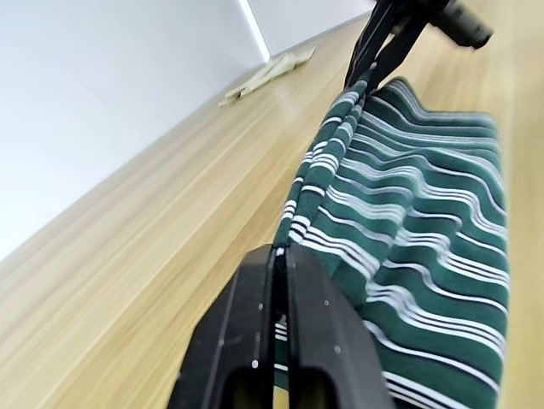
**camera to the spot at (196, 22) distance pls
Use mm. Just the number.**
841

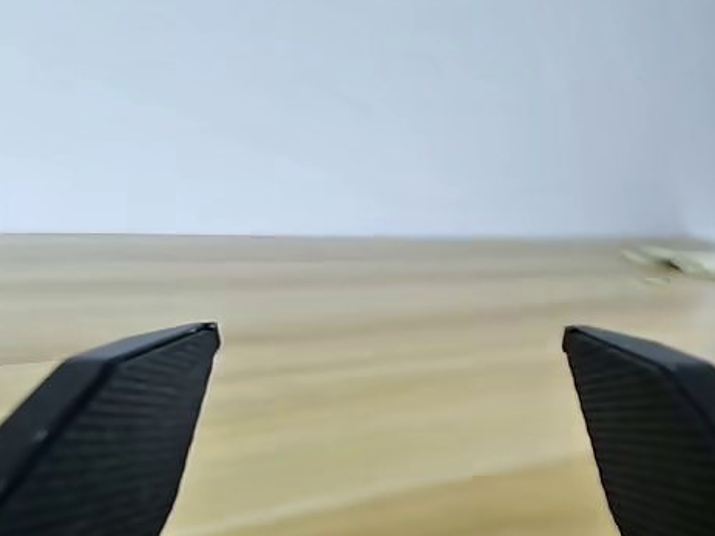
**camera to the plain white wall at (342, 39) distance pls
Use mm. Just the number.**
627

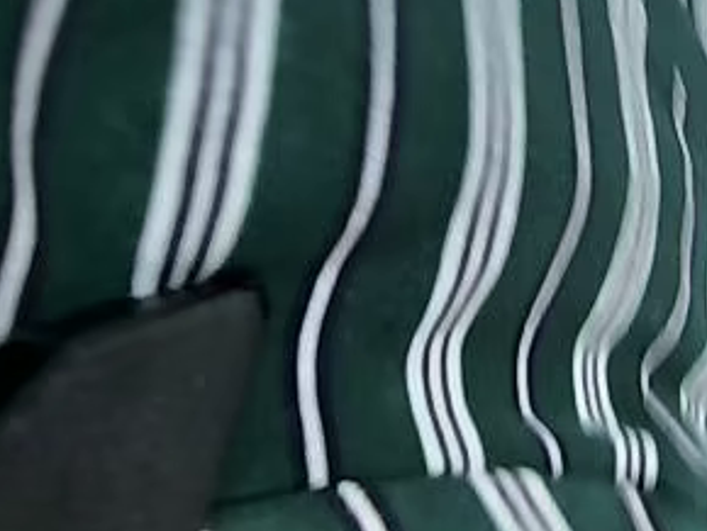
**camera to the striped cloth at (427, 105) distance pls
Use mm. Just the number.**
118

